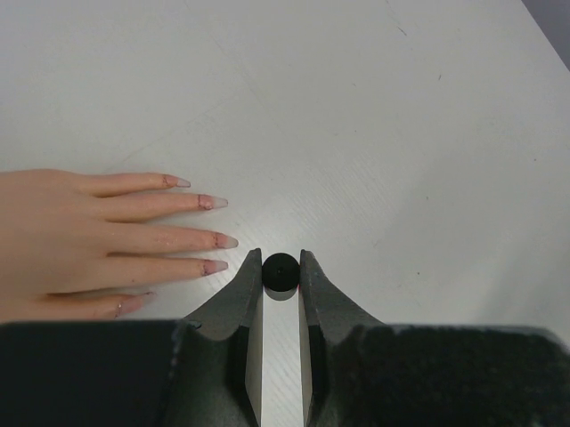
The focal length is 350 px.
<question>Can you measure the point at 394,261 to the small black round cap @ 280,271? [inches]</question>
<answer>8.1</answer>
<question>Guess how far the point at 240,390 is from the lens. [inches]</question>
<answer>2.4</answer>
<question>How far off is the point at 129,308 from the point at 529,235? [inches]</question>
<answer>16.9</answer>
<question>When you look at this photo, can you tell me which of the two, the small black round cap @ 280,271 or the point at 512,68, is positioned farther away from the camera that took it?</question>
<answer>point at 512,68</answer>
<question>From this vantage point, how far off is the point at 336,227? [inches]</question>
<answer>11.7</answer>
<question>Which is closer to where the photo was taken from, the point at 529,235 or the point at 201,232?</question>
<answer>point at 201,232</answer>
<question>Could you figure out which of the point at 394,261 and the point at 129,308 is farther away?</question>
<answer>point at 394,261</answer>
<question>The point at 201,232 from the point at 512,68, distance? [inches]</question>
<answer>19.5</answer>
